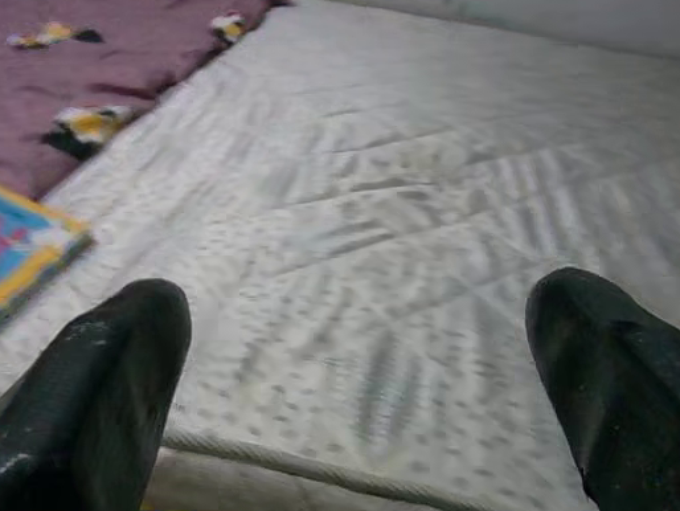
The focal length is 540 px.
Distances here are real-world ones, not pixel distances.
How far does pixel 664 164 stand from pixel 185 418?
2.515 feet

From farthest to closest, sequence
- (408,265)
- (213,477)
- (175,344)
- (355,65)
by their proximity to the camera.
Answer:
(355,65) → (408,265) → (213,477) → (175,344)

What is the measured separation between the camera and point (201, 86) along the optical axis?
0.80 metres

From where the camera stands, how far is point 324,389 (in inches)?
14.82

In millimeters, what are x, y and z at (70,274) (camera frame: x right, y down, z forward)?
(-225, 16, 444)

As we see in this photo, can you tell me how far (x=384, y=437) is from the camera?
35.1cm

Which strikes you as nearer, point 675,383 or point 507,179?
point 675,383

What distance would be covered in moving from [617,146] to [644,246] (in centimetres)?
29.5

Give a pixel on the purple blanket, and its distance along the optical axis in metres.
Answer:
(73,50), 0.795 metres

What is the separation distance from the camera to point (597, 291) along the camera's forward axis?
0.290ft

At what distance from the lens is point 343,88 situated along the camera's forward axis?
34.30 inches

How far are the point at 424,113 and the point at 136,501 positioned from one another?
2.641ft

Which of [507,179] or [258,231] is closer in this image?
[258,231]

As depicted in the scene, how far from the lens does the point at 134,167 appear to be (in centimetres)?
59.6

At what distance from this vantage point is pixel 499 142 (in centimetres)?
77.3

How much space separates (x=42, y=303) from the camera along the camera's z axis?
0.41m

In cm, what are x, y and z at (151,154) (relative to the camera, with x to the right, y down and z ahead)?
(-21.9, -11.7, 62.5)

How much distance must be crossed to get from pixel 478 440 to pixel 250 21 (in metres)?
0.95
